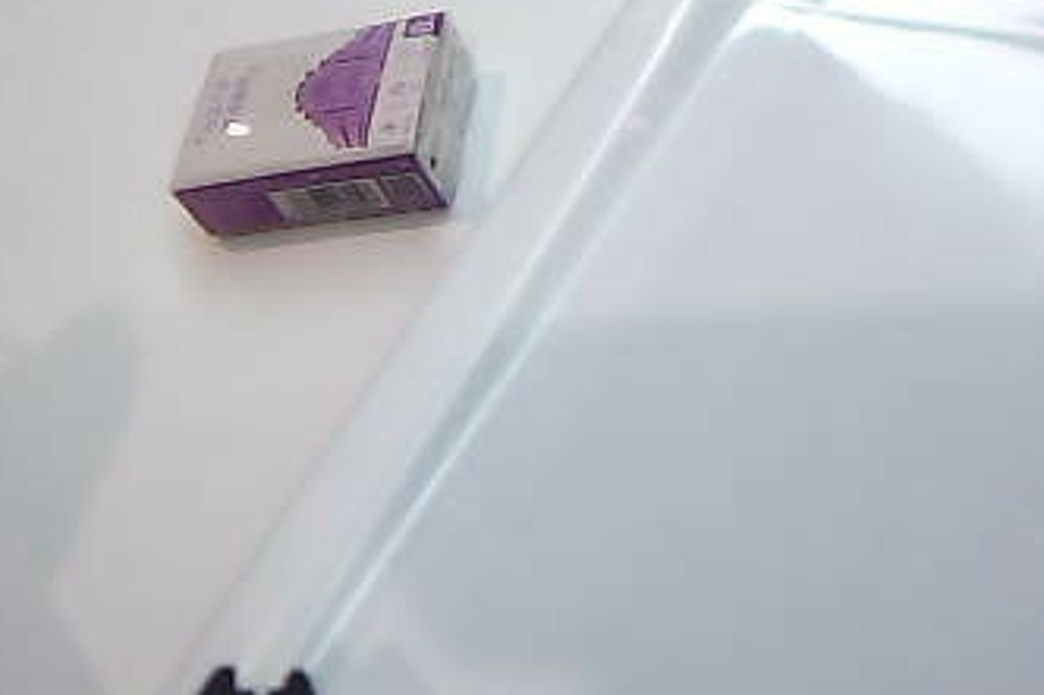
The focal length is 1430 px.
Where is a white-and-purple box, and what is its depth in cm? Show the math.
Pixel: (334, 124)
Edges: (183, 143), (470, 106)
Size in the image = √((470 - 183)² + (143 - 106)²) = 289 px
True size ≈ 8.1 cm
Depth = focal length · true size / size in the image = 1430 · 8.1 / 289 = 40.1 cm
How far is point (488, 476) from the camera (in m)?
0.313
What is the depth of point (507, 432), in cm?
31.8
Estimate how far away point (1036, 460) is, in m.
0.268
